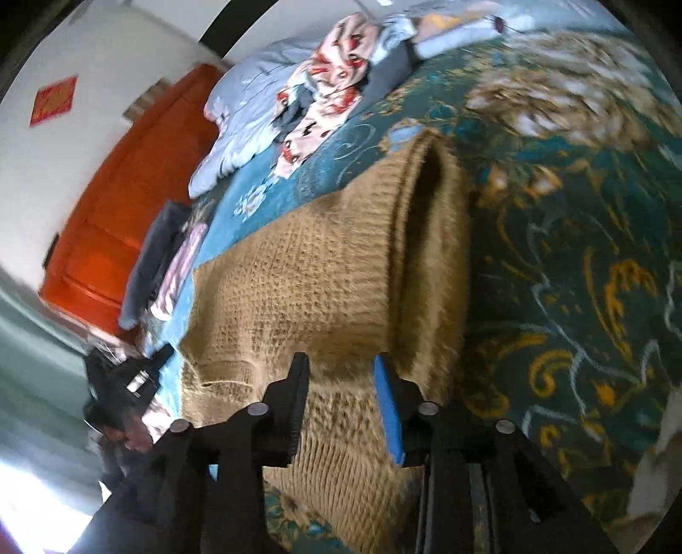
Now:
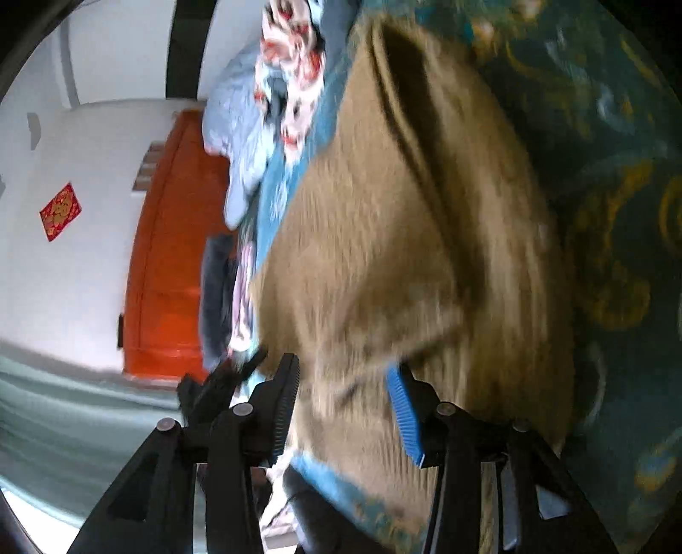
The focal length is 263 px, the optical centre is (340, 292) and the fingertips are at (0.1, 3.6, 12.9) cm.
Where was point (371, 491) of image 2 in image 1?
[270, 484]
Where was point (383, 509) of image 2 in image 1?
[278, 502]
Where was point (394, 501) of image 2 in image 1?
[291, 495]
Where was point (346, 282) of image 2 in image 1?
[305, 324]
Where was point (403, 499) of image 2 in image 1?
[299, 494]
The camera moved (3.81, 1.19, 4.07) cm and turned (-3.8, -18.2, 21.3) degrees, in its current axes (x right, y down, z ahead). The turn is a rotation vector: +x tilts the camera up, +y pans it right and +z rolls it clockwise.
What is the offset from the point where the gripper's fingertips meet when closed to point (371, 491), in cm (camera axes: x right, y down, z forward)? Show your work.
Match in image 1: (270, 484)
Lens distortion: too large to triangulate
Depth by eye ≈ 15.6 cm
Right of the camera ≈ 2.4 cm
Down from the camera ≈ 15.1 cm
From the fingertips = (right, down, depth) - fingertips = (2.4, 15.1, 15.6) - (0.1, 3.6, 12.9) = (2.3, 11.5, 2.7) cm
Would closing now pinch that exact spot? no
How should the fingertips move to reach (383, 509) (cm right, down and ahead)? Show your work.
Match in image 1: (278, 502)
Lens distortion: too large to triangulate
Depth by eye ≈ 14.4 cm
Right of the camera ≈ 3.2 cm
Down from the camera ≈ 16.3 cm
From the fingertips = (right, down, depth) - fingertips = (3.2, 16.3, 14.4) - (0.1, 3.6, 12.9) = (3.1, 12.7, 1.5) cm
Would closing now pinch that exact spot? no
